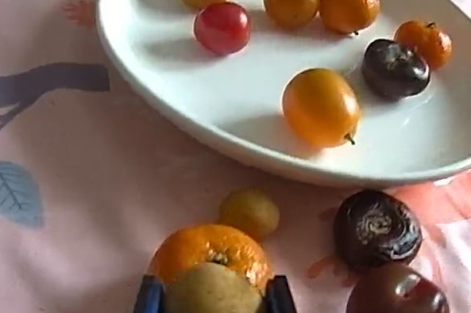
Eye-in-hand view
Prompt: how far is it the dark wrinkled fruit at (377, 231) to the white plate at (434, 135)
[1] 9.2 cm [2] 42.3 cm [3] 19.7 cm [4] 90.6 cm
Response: 1

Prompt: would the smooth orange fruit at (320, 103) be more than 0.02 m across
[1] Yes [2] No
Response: 1

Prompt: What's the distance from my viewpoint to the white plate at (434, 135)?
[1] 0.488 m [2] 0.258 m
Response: 2

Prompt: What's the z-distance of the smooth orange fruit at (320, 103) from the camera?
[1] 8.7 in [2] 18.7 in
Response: 1

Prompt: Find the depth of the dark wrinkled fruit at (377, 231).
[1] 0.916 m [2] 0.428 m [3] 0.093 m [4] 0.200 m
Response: 4

